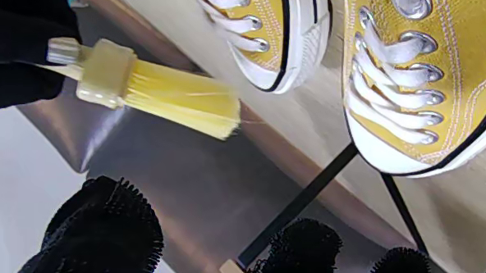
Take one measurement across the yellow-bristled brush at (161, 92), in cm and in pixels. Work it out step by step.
Physical span ≈ 8.9 cm
Endpoints: (73, 63), (239, 118)
Span in pixels = √((239 - 73)² + (118 - 63)²) = 175 px
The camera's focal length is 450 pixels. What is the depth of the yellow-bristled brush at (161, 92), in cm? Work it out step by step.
Distance = focal length × physical span / span in pixels = 450 × 8.9 / 175 = 22.9 cm
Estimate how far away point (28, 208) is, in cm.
58.8
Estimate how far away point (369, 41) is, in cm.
16.0
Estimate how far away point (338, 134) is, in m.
0.422
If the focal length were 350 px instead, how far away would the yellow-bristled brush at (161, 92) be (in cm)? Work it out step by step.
Distance = focal length × physical span / span in pixels = 350 × 8.9 / 175 = 17.8 cm
